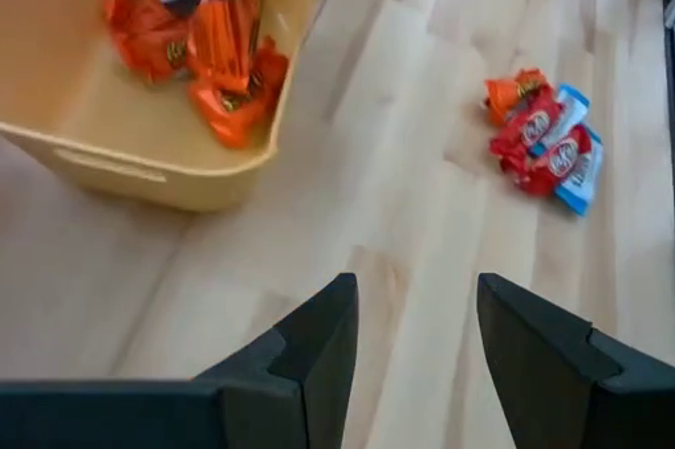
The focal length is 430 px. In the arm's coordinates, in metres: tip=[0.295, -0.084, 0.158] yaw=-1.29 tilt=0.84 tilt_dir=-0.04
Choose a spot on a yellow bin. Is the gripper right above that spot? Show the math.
Yellow bin: at (116, 131)
Going straight down, the gripper lands at: (304, 361)
Gap right in the image ≈ -0.128 m
Gap up in the image ≈ 0.130 m
Image right, in the arm's axes = (cos(yaw), sin(yaw)) = (cos(-1.29), sin(-1.29)) = (0.277, -0.961)
Image up, in the arm's axes = (-sin(yaw), cos(yaw)) = (0.961, 0.277)
Move = gap right * image right + gap up * image up = -0.128 * (0.277, -0.961) + 0.130 * (0.961, 0.277) = (0.089, 0.159) m
Target = tip + move = (0.295, -0.084) + (0.089, 0.159) = (0.384, 0.075) m
Length of the move = sqrt(0.089^2 + 0.159^2) = 0.182 m
Lined up (within 0.02 m)? 0.182 >= 0.02, so no
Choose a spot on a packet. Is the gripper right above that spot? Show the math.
Packet: at (576, 191)
Going straight down, the gripper lands at: (304, 361)
Gap right in the image ≈ 0.206 m
Gap up in the image ≈ 0.136 m
Image right, in the arm's axes = (cos(yaw), sin(yaw)) = (cos(-1.29), sin(-1.29)) = (0.277, -0.961)
Image up, in the arm's axes = (-sin(yaw), cos(yaw)) = (0.961, 0.277)
Move = gap right * image right + gap up * image up = 0.206 * (0.277, -0.961) + 0.136 * (0.961, 0.277) = (0.188, -0.160) m
Target = tip + move = (0.295, -0.084) + (0.188, -0.160) = (0.483, -0.244) m
Length of the move = sqrt(0.188^2 + (-0.160)^2) = 0.247 m
Lined up (within 0.02 m)? 0.247 >= 0.02, so no
